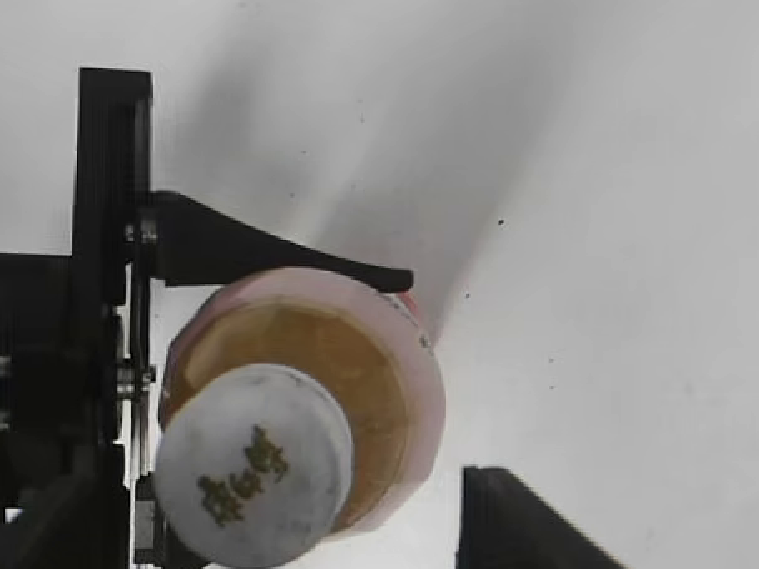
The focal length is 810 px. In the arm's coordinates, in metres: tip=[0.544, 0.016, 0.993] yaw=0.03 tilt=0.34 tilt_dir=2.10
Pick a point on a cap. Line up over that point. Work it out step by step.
Cap: pixel (252, 466)
Spot straight below the gripper: (280, 532)
Error right in the picture: about -0.001 m
Error up in the picture: about 0.015 m
Picture right, in the arm's axes = (cos(yaw), sin(yaw)) = (cos(0.03), sin(0.03)) = (1.000, 0.030)
Picture up, in the arm's axes = (-sin(yaw), cos(yaw)) = (-0.030, 1.000)
Move = error right * picture right + error up * picture up = -0.001 * (1.000, 0.030) + 0.015 * (-0.030, 1.000) = (-0.001, 0.015) m
Target = tip + move = (0.544, 0.016) + (-0.001, 0.015) = (0.543, 0.031) m
Distance to move = sqrt((-0.001)^2 + 0.015^2) = 0.015 m
Lined up before moving (within 0.02 m)? 0.015 < 0.02, so yes
